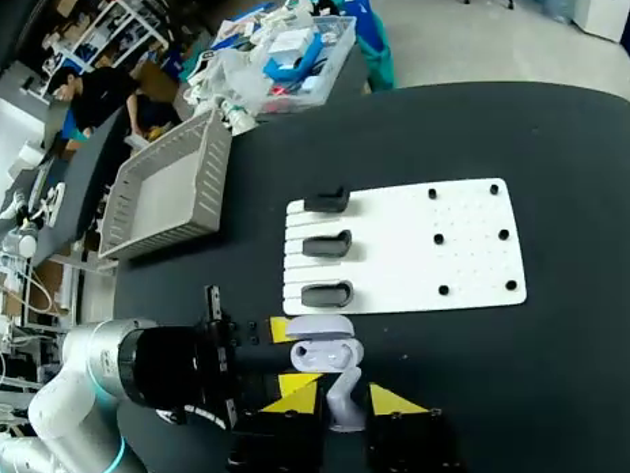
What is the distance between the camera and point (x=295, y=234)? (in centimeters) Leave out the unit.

39.3

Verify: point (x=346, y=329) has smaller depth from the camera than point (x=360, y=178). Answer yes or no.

Yes

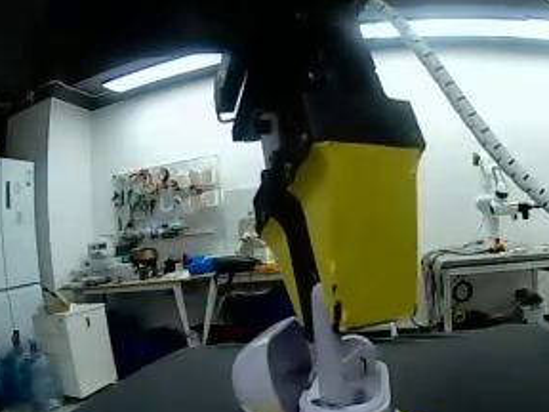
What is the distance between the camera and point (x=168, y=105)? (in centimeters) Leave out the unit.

366.6

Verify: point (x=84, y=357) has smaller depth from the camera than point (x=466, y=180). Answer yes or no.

Yes

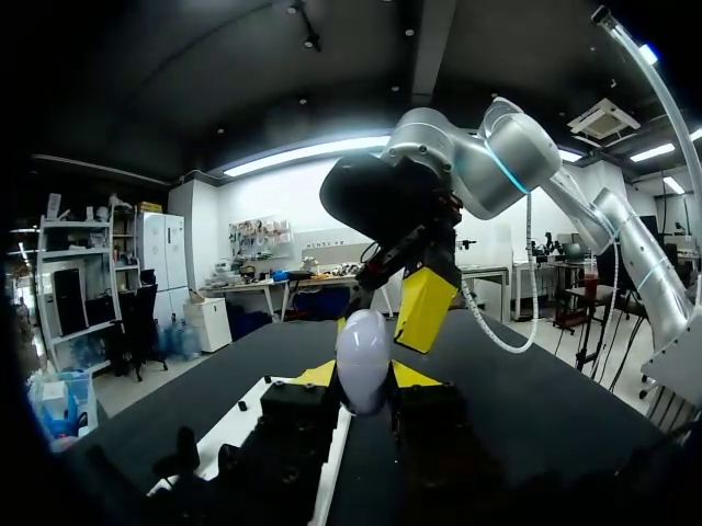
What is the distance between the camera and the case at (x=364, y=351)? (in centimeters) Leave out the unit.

10.1

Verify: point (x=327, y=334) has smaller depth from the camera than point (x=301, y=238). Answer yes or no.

Yes

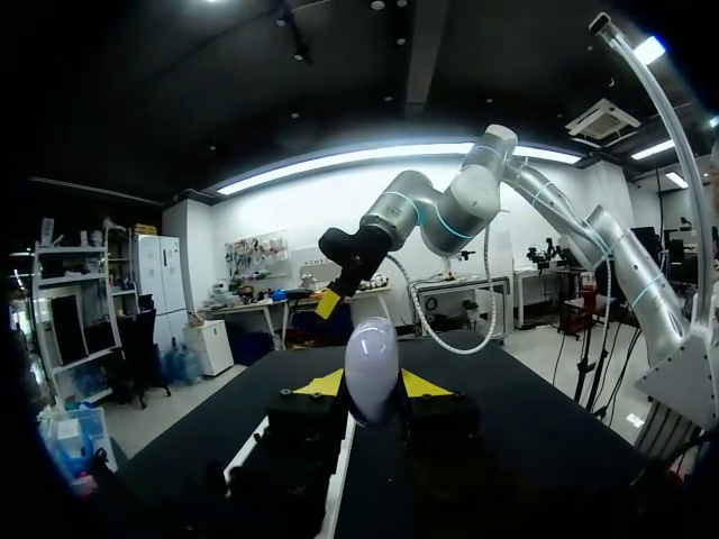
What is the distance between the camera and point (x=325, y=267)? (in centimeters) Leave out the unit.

313.7

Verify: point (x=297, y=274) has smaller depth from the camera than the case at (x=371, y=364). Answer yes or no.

No

